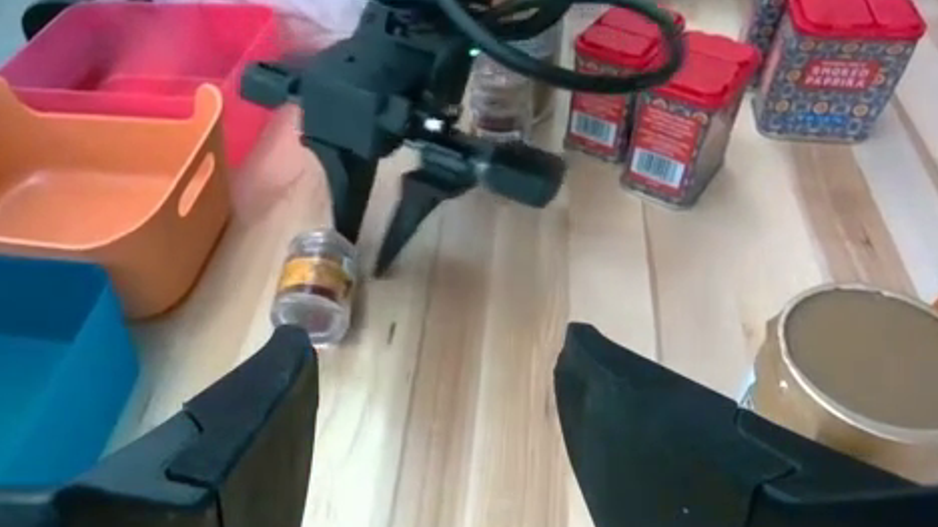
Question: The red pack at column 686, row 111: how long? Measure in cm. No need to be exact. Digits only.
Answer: 10

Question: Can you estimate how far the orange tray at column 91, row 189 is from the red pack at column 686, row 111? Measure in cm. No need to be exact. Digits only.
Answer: 39

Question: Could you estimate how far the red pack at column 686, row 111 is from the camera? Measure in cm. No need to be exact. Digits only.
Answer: 36

